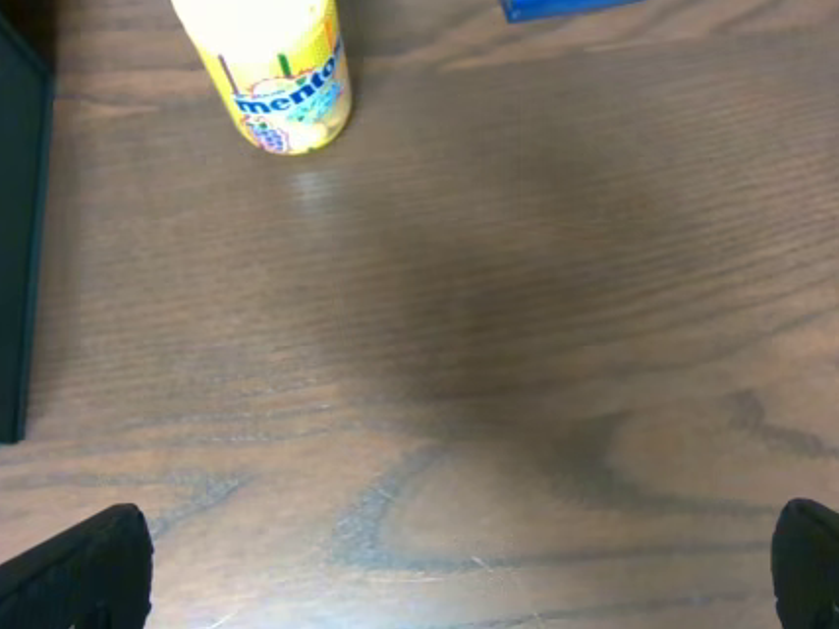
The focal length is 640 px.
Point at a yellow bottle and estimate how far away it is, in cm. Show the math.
Position in the image: (258, 18)
Edge pixels: (207, 67), (340, 40)
Size in pixels = √((340 − 207)² + (67 − 40)²) = 136 px
True size ≈ 5.1 cm
Distance from the camera = focal length × true size / size in pixels = 640 × 5.1 / 136 = 24.0 cm
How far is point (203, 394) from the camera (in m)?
0.27
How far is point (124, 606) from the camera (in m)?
0.09
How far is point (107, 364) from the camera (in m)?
0.27
